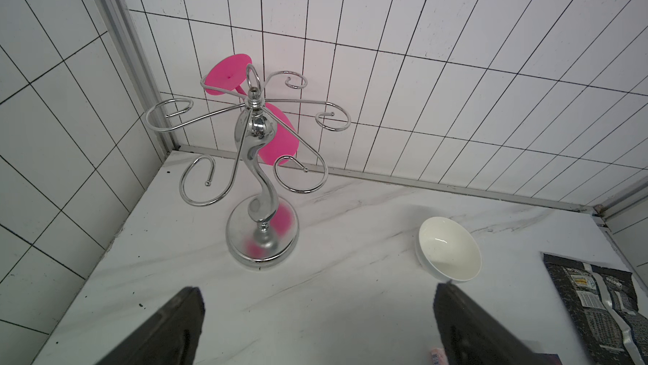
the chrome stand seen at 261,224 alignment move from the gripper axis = Left 9.2 cm, down 24.0 cm
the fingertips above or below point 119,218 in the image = Below
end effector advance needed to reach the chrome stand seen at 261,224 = 30.8 cm
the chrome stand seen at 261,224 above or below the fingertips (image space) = Above
